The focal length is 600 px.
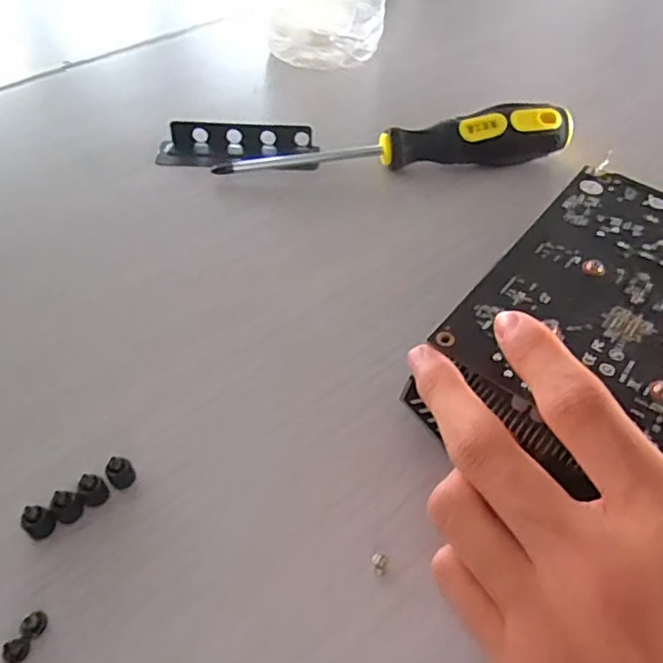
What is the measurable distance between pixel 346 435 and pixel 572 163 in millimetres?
235

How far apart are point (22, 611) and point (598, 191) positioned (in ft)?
0.934

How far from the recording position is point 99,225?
12.42 inches

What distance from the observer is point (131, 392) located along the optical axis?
0.244m

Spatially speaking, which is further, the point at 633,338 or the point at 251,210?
the point at 251,210

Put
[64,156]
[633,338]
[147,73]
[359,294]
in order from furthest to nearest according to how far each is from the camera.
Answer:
[147,73]
[64,156]
[359,294]
[633,338]

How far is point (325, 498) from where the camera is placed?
0.710ft

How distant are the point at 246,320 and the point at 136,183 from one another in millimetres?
127

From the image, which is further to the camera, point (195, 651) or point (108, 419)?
point (108, 419)

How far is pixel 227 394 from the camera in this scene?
0.244m

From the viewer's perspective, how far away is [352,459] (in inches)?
8.93

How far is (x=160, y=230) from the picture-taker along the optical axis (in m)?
0.314

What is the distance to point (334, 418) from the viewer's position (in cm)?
23.8

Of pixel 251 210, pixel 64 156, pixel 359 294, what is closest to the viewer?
pixel 359 294

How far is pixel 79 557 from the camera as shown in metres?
0.200

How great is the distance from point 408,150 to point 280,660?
258 mm

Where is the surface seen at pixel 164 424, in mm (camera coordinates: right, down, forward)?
(-65, 37, 235)

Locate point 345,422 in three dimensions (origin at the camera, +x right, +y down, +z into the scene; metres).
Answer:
(0.005, 0.036, 0.237)

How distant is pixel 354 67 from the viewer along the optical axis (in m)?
0.433

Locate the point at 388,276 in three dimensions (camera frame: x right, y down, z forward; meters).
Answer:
(0.028, -0.027, 0.294)

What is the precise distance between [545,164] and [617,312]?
0.522 ft

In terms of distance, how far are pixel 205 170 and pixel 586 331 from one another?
0.225 meters
